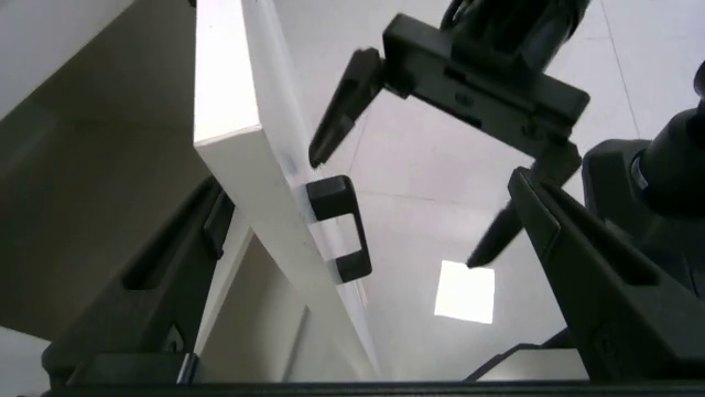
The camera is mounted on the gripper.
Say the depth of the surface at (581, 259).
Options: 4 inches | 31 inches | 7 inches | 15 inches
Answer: 4 inches
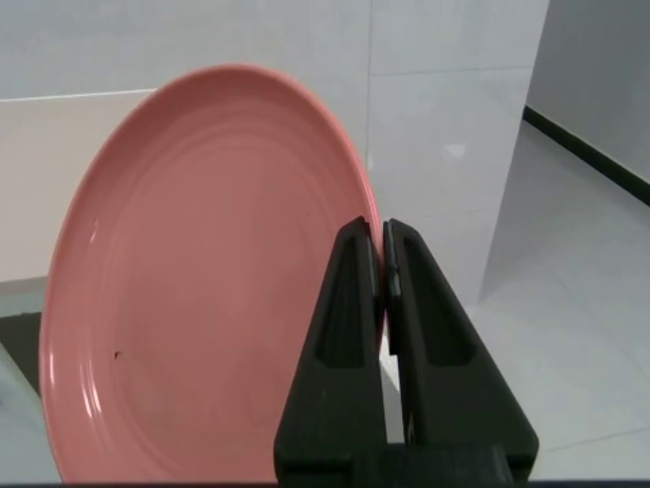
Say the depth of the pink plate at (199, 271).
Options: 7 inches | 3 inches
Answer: 7 inches
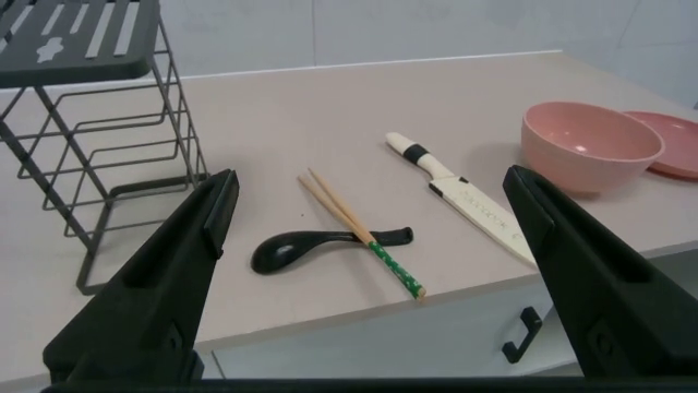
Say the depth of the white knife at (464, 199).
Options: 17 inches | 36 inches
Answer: 17 inches
